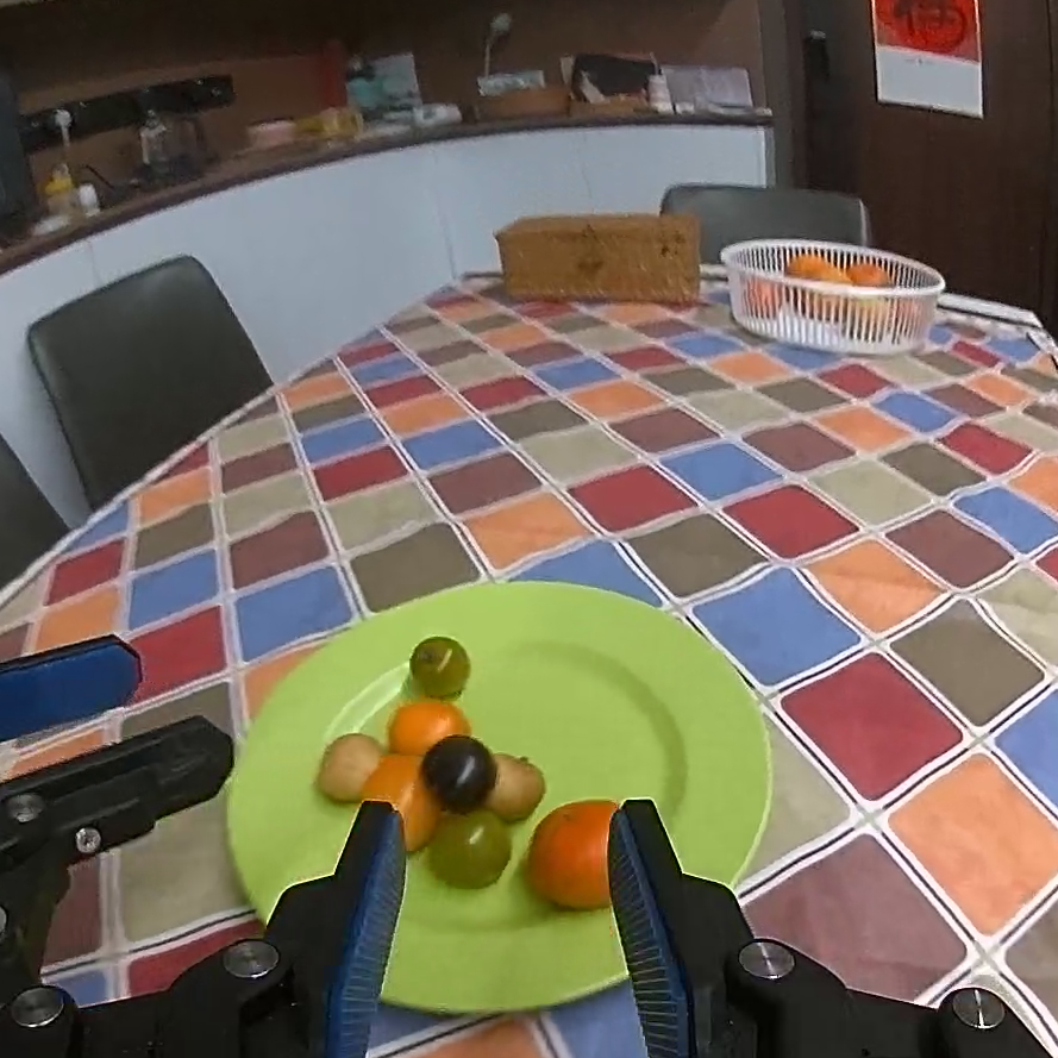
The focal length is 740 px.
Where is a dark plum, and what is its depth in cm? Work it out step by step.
Location: (456, 771)
Endpoints: (441, 741), (482, 806)
Size in the image = √((482 - 441)² + (806 - 741)²) = 77 px
Real size ≈ 2.7 cm
Distance = focal length · real size / size in the image = 740 · 2.7 / 77 = 25.9 cm
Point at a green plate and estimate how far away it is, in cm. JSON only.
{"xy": [614, 662], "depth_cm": 33.5}
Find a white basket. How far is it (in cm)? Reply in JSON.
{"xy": [833, 288], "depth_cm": 61.0}
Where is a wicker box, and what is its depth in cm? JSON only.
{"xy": [598, 256], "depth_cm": 83.2}
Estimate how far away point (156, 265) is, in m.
1.02
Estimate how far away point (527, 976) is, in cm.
21.6
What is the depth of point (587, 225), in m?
0.82
